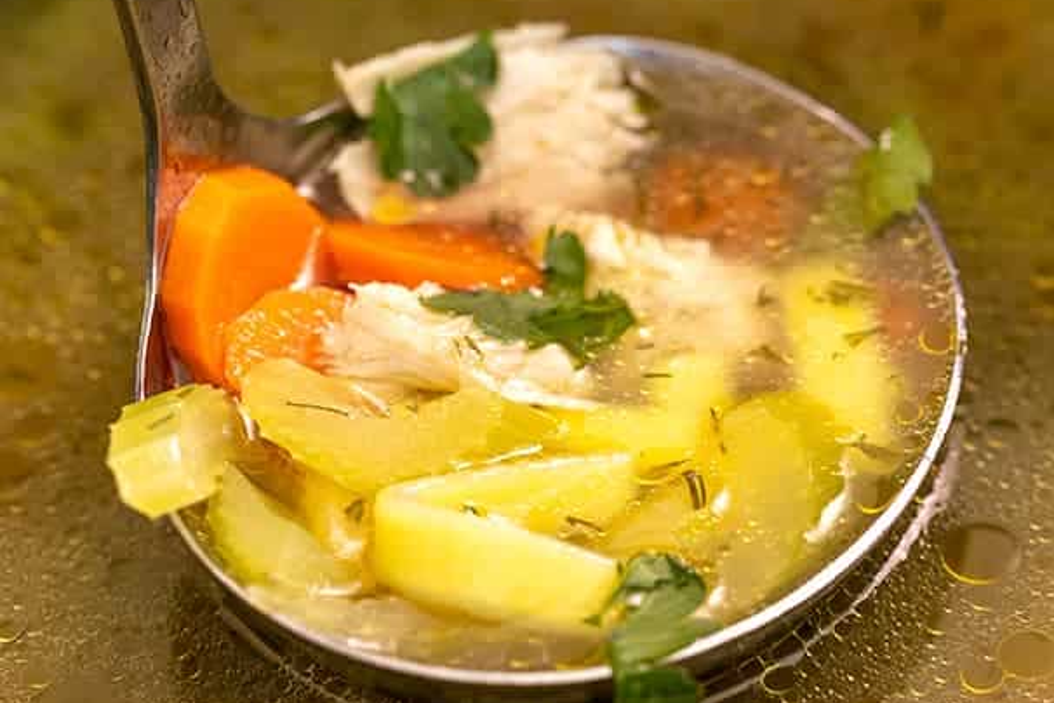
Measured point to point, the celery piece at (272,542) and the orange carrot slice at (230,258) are 2in apart.
